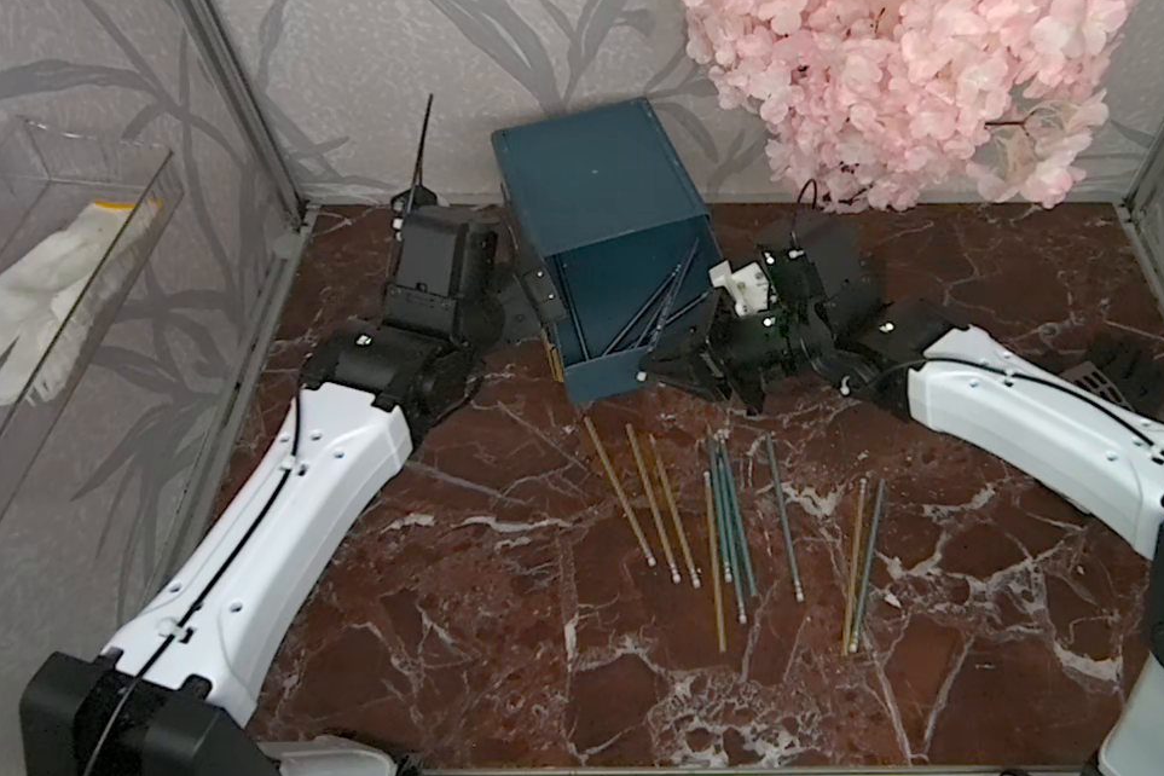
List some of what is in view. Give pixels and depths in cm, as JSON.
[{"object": "green pencil beside yellow", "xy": [857, 629], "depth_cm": 86.0}, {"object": "pink blossom artificial tree", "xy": [901, 17], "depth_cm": 63.5}, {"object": "yellow pencil", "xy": [863, 485], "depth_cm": 96.0}, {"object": "white glove", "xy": [38, 314], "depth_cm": 69.0}, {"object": "green pencil bundle", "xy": [730, 509], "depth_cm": 93.7}]
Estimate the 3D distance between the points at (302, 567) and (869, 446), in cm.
66.2
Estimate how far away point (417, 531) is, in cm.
92.8
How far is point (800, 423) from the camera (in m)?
1.013
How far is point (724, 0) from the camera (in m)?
0.686
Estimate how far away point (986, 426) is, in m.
0.566
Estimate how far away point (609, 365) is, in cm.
80.8
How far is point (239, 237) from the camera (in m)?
1.150
